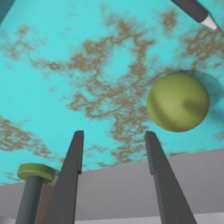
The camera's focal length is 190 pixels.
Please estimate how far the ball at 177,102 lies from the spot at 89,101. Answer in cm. around 12.4 cm
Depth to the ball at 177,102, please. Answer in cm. around 19.1 cm
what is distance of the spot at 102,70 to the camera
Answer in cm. around 22.7 cm
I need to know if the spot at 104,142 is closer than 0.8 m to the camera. yes
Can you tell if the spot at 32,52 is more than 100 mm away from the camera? yes
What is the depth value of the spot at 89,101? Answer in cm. around 27.0 cm
